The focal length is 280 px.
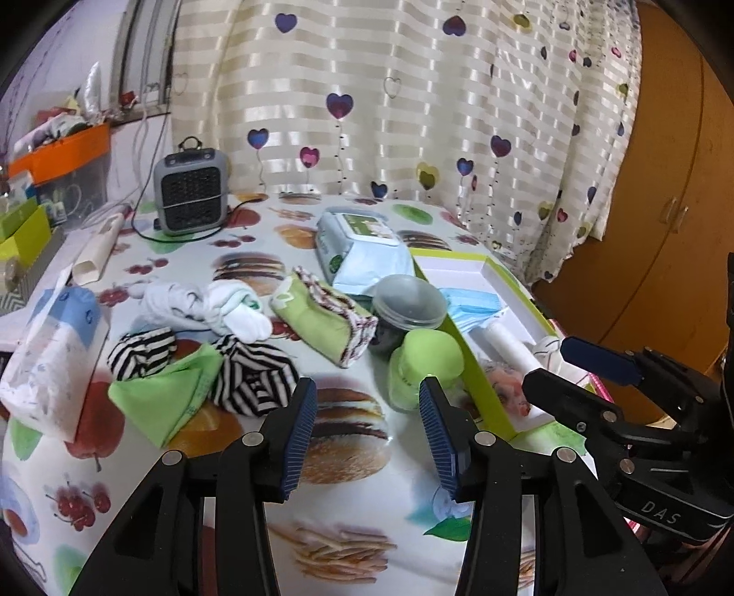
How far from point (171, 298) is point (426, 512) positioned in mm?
277

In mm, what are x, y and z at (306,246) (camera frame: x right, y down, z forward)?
(-88, -96, 402)

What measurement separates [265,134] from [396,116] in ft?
0.953

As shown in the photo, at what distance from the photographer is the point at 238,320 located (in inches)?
8.98

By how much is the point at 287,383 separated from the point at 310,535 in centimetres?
11.7

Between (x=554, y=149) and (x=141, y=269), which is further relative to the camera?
(x=554, y=149)

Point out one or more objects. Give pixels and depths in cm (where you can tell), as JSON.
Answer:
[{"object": "lime-edged white tray", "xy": [493, 271], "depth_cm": 41.7}, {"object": "wooden wardrobe", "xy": [665, 206]}, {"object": "tissue pack", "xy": [51, 362]}, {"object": "small grey heater", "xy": [191, 193], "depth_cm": 33.0}, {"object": "green patterned pouch", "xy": [321, 321], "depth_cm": 24.9}, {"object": "green cloth", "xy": [161, 394], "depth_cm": 18.1}]

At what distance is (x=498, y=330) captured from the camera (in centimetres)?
28.1

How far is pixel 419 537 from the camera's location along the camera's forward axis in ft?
0.490

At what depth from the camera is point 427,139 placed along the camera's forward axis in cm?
59.6

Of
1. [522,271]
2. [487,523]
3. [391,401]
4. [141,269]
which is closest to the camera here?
[487,523]

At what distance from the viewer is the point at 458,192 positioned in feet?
2.161

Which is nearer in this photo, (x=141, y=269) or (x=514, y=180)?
(x=141, y=269)

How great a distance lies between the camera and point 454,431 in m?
0.081

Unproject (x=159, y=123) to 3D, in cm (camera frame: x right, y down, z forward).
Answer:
(-47.3, -43.1, 40.6)

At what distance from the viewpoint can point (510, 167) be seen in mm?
671

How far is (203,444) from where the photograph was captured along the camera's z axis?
17.0cm

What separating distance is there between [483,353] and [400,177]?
20.86 inches
